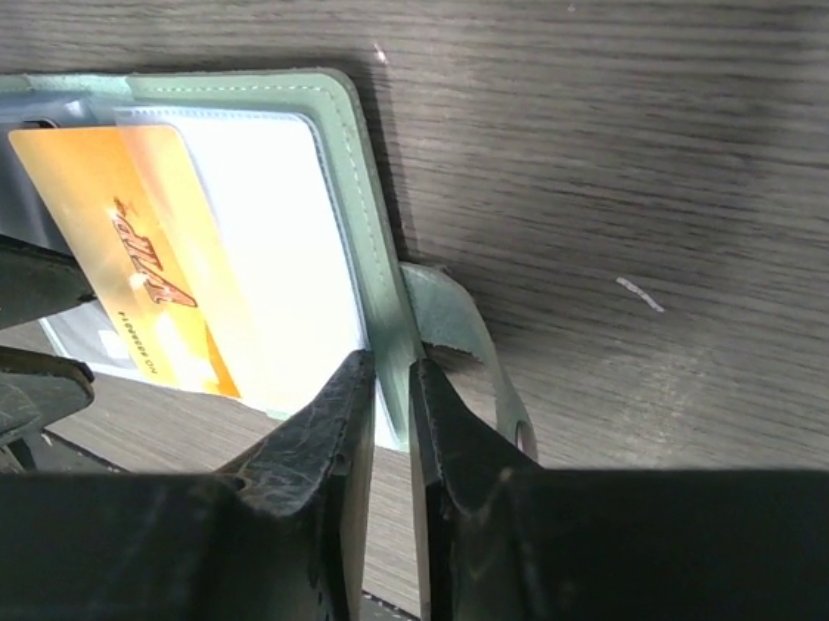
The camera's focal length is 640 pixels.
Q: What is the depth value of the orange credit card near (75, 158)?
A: The orange credit card near (75, 158) appears at a camera distance of 0.149 meters.
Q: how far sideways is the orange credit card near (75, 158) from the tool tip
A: Centering the tool tip on the orange credit card near (75, 158) calls for a sideways translation of 0.074 meters left.
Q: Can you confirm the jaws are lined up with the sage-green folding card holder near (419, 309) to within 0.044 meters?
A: Yes.
